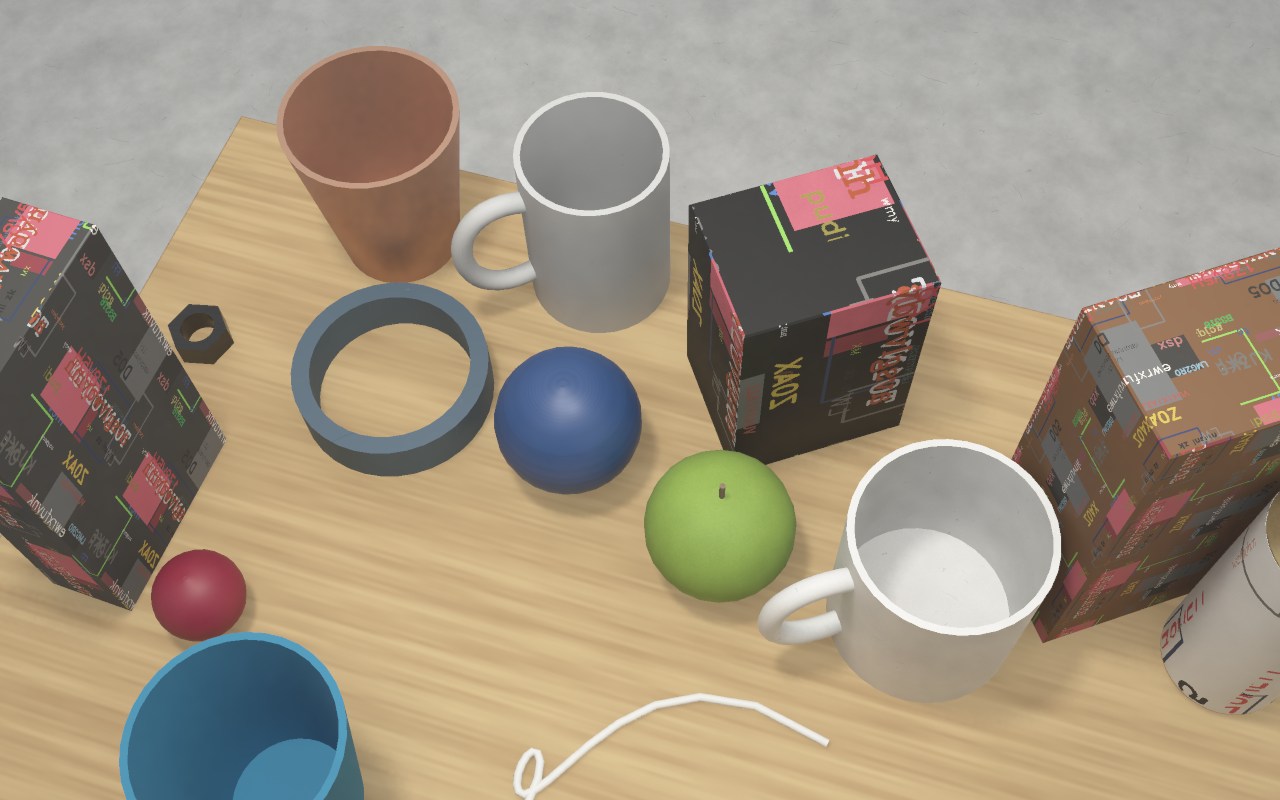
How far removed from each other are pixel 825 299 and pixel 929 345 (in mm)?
150

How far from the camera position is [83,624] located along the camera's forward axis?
631 millimetres

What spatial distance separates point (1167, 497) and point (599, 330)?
0.296m

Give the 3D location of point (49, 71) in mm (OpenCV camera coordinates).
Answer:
(-728, -405, 1742)

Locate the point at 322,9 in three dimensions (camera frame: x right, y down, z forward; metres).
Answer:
(-0.400, -0.492, 1.781)

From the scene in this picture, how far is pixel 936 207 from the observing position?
5.292ft

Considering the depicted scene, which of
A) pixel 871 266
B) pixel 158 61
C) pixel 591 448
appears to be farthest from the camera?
pixel 158 61

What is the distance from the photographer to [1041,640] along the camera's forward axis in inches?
24.26

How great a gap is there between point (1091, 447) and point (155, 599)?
0.387 meters

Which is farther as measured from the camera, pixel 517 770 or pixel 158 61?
pixel 158 61

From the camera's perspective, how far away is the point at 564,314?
692 millimetres

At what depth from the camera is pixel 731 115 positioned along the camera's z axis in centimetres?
168.4

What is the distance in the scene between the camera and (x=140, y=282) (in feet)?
5.210

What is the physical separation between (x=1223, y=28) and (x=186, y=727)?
159.5 cm

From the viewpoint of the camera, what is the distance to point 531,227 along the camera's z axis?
64.6cm

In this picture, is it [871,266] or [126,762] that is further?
[871,266]

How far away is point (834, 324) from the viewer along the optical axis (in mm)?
564

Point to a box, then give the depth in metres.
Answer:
[806, 309], 0.556 metres
